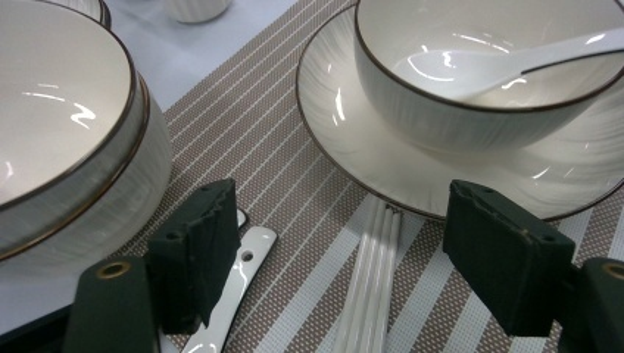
<question>distance camera the spoon handle located at [239, 274]
(Unit: millimeters) Roughly is fine.</question>
<answer>roughly 151 millimeters</answer>
<question>Of the spot at pixel [406, 96] and the saucer located at [353, 140], which one is farther from the camera?</question>
<answer>the saucer located at [353, 140]</answer>
<question>Distance from the saucer located at [353, 140] to the spoon handle located at [239, 274]? (Unit: millimeters) Roughly is fine.</question>
<answer>roughly 97 millimeters</answer>
<question>Please report the distance between the lens and the spot at pixel [468, 94]. (Unit: millimeters) Roughly is fine.</question>
<answer>roughly 162 millimeters</answer>
<question>Please tell me whether the spot at pixel [462, 152] or the spot at pixel [384, 28] is farther from the camera.</question>
<answer>the spot at pixel [384, 28]</answer>
<question>how far is the spot at pixel [462, 152] from the spot at pixel [406, 96] in real life
(Unit: millimeters) Roughly is fine.</question>
<answer>roughly 41 millimeters</answer>
<question>Can you estimate how far the spot at pixel [468, 94] is from the spot at pixel [456, 339]? (Unit: millimeters) Roughly is fine.</question>
<answer>roughly 117 millimeters</answer>
